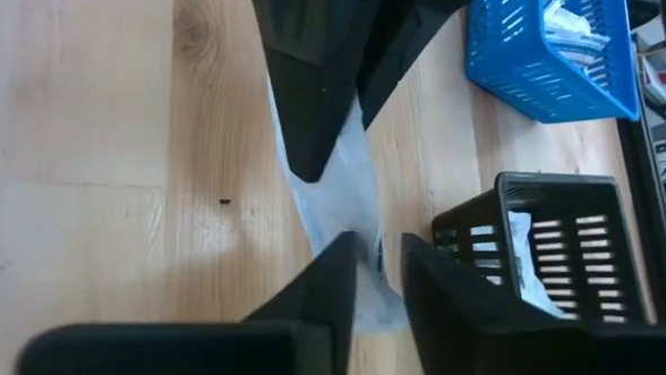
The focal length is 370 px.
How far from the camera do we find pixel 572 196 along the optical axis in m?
0.201

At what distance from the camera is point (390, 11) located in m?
0.091

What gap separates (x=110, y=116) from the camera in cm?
12.4

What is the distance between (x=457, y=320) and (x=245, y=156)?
10.5 centimetres

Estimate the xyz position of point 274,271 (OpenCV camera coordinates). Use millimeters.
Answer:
(-22, 32, 143)

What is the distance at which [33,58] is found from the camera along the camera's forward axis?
4.55 inches

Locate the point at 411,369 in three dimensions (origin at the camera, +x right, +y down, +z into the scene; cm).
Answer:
(3.6, 8.3, 16.7)

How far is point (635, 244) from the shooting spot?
1.056ft

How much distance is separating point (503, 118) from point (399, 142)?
0.333 feet

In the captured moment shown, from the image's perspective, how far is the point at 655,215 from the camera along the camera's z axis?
32.6 cm

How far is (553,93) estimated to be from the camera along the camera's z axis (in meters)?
0.223

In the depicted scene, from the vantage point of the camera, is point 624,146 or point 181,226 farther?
point 624,146

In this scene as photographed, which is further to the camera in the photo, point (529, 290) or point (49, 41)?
point (529, 290)

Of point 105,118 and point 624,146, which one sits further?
point 624,146

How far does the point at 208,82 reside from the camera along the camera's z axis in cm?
14.4

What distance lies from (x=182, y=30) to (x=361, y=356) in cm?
15.0

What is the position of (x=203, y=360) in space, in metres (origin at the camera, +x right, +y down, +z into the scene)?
(-0.013, 0.017, 0.036)

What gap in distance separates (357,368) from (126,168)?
0.386 ft

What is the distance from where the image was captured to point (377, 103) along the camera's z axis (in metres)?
0.107

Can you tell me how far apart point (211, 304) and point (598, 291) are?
20.4 cm

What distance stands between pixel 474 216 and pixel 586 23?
197mm

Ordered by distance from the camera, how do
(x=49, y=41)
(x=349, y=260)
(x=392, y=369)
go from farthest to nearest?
(x=392, y=369), (x=49, y=41), (x=349, y=260)

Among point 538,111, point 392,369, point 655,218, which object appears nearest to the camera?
point 392,369
